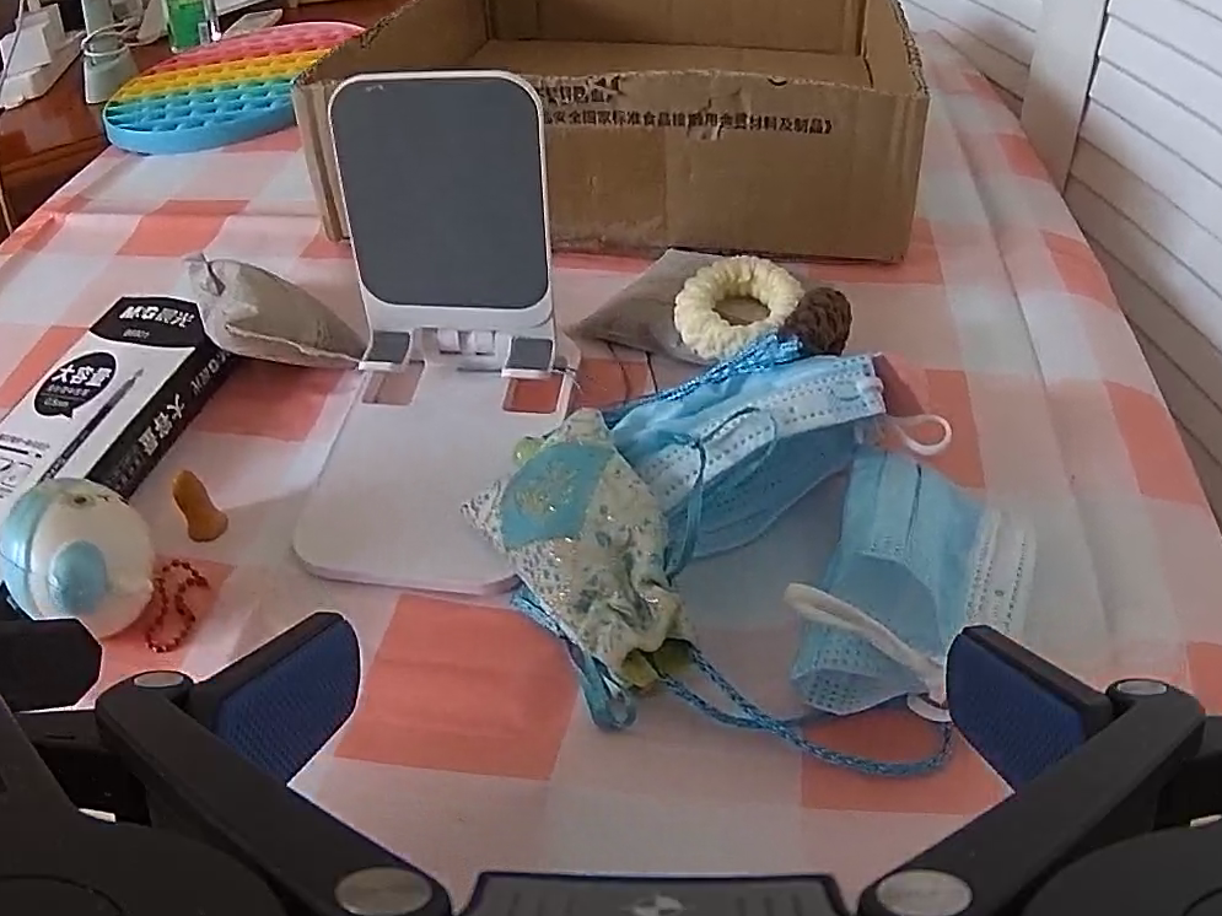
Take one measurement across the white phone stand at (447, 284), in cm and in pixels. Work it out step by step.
Actual span ≈ 14.3 cm
Edges: (423, 588), (464, 73)
Apparent span = √((464 - 423)² + (588 - 73)²) = 517 px
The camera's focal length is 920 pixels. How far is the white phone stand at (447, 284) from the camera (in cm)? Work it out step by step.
Distance = focal length · actual span / apparent span = 920 · 14.3 / 517 = 25.4 cm
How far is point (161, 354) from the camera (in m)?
0.297
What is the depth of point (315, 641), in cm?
11.5
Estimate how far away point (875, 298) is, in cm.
34.5
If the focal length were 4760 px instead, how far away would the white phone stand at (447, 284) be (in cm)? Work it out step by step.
Distance = focal length · actual span / apparent span = 4760 · 14.3 / 517 = 131.7 cm
